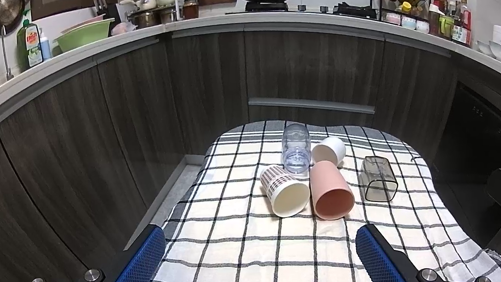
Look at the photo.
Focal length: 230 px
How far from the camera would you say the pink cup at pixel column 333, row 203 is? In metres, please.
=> Depth: 0.414 metres.
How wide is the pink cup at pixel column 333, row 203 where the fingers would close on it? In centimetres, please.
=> Probably around 6.8 centimetres.
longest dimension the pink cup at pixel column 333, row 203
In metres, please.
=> Probably 0.117 metres.
